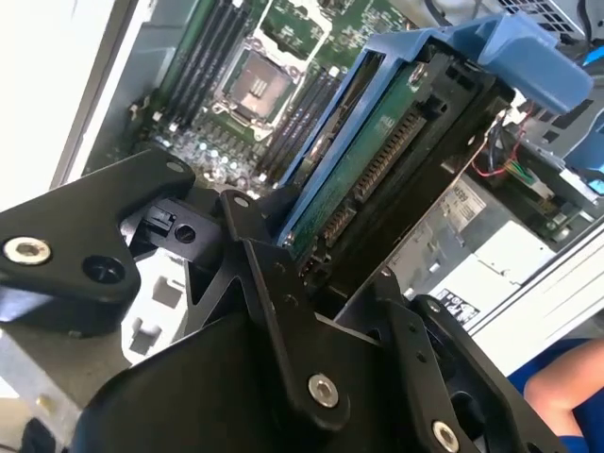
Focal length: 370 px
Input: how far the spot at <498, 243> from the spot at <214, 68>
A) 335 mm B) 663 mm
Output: A
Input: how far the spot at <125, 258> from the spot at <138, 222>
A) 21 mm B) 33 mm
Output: A
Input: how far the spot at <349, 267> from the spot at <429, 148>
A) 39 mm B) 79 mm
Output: A
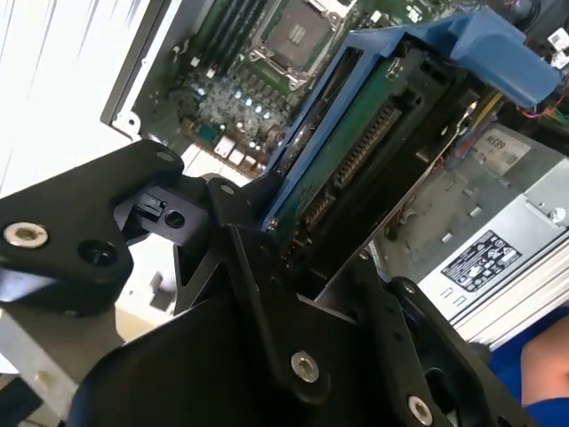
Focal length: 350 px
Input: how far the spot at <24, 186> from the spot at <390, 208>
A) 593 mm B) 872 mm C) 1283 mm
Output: A
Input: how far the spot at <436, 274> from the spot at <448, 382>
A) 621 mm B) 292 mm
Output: B
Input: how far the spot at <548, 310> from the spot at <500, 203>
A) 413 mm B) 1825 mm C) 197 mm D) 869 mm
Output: A
